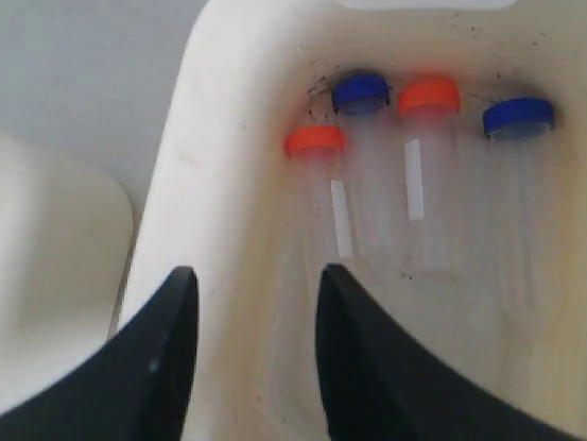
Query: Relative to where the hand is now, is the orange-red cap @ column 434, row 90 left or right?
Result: right
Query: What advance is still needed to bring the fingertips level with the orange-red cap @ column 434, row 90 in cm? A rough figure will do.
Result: 19
